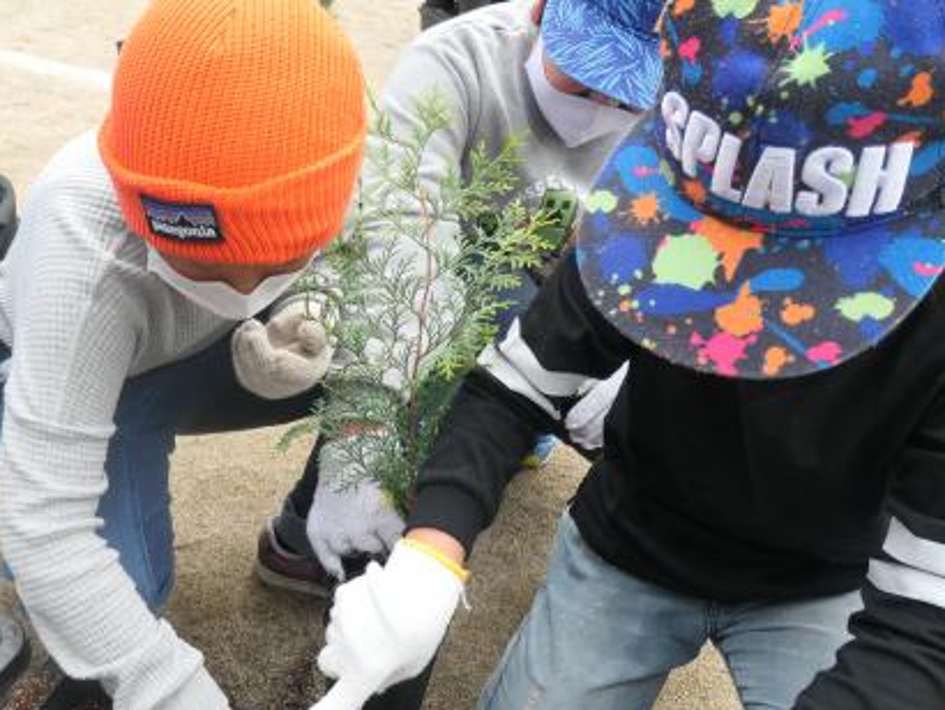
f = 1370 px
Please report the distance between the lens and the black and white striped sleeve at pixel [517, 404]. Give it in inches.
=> about 47.4 in
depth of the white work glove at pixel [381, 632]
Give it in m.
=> about 1.053 m
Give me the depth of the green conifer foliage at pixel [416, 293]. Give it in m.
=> about 1.131 m
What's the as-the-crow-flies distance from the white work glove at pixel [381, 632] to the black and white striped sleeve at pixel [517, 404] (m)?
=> about 0.269 m
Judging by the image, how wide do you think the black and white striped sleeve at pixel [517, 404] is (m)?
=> about 0.126 m
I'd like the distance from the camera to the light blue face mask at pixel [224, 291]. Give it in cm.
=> about 109.3 cm
